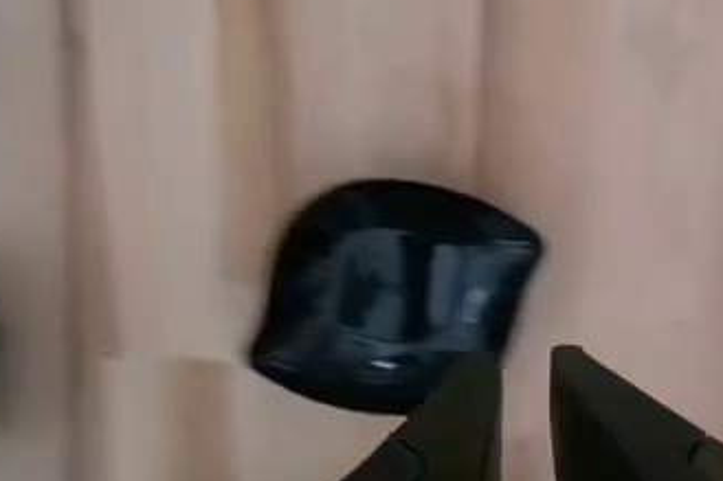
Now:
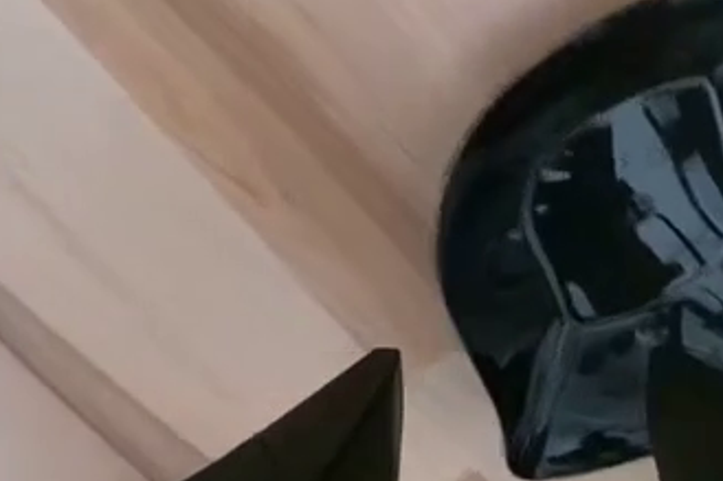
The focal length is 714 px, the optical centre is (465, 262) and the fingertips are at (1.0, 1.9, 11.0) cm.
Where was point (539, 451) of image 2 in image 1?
[265, 360]
